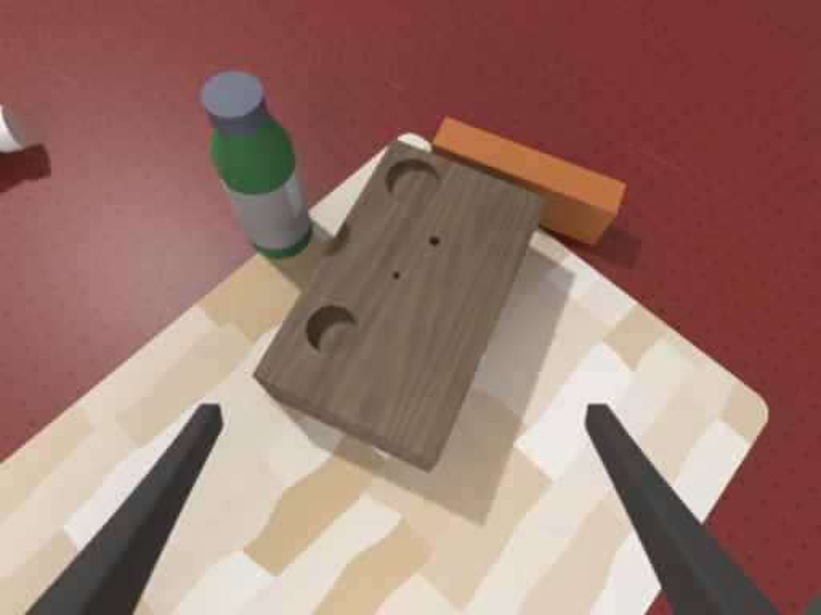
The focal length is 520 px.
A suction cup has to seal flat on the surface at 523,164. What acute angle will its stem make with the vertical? 0 degrees.
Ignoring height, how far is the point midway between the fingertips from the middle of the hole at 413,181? 174 mm.
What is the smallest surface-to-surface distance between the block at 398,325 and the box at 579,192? 18 mm.
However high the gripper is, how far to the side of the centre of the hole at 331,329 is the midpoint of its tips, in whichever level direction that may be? 81 mm.
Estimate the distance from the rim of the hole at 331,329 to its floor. 12 mm.
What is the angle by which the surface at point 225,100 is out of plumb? 90 degrees.
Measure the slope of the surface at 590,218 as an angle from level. 90 degrees.
